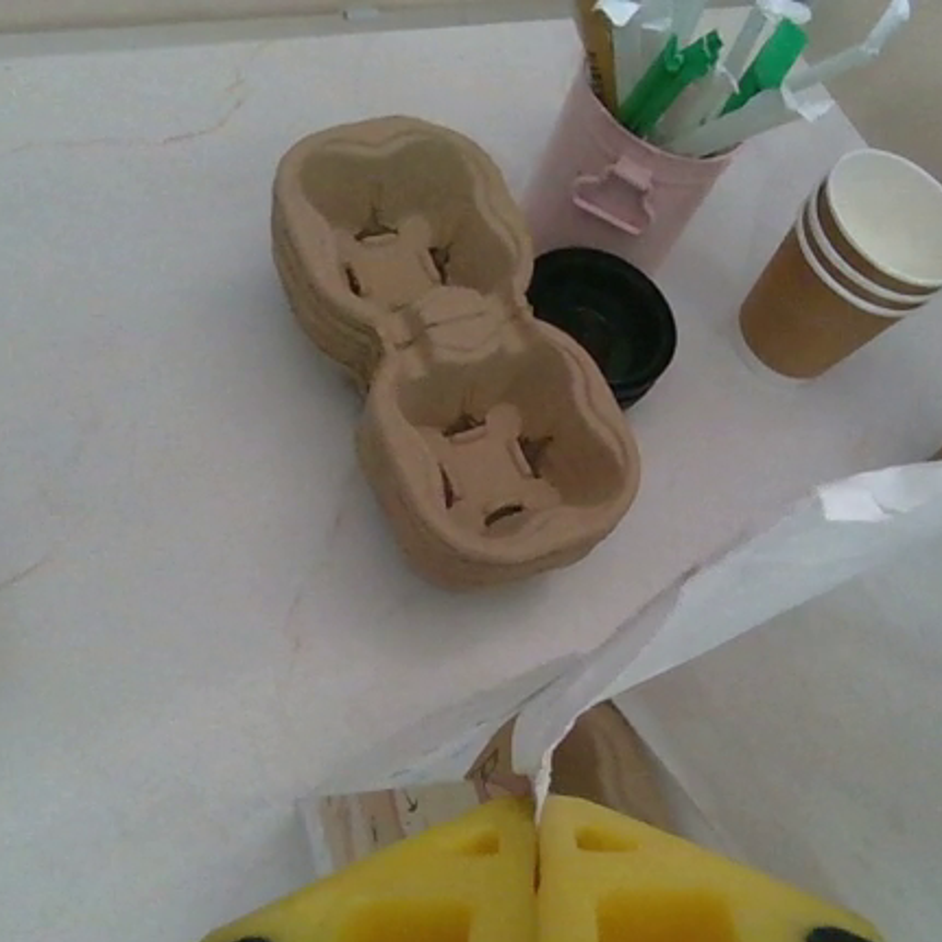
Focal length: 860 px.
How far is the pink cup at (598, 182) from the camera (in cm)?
45.2
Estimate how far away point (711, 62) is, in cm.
32.4
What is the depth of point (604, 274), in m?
0.463
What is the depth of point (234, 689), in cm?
35.7
